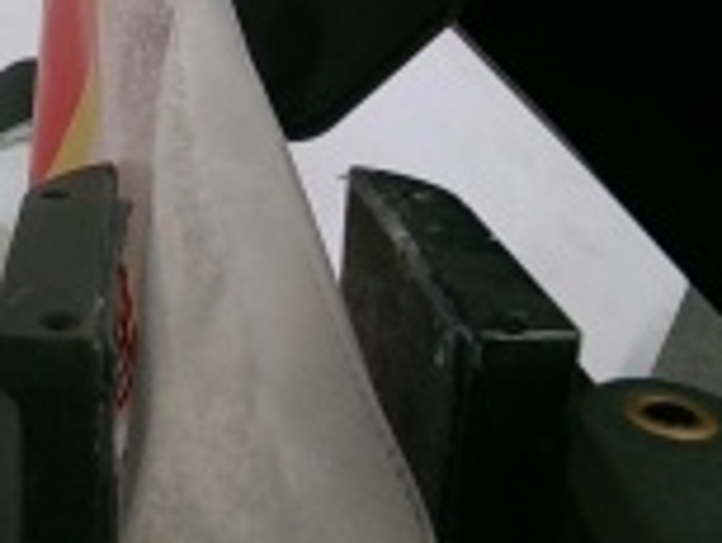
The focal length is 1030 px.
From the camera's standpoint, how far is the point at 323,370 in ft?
0.28

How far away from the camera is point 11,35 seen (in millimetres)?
336

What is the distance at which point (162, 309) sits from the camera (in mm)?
89

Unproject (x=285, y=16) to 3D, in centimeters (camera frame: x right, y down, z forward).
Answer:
(-1.8, -5.9, 23.6)

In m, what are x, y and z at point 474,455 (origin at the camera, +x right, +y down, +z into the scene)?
(0.008, 0.014, 0.085)

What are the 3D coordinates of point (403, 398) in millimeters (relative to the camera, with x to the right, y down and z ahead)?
(3, 11, 94)

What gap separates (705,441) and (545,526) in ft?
0.05

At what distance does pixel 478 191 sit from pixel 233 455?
1.254 feet

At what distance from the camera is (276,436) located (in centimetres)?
7.9

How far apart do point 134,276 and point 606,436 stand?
4.2cm

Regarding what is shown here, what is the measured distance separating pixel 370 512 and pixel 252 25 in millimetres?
179

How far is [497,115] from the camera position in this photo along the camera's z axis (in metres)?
0.48

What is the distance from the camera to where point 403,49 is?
0.24m

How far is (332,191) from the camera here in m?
0.40

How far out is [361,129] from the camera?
0.42m

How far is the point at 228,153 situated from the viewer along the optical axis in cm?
9.5
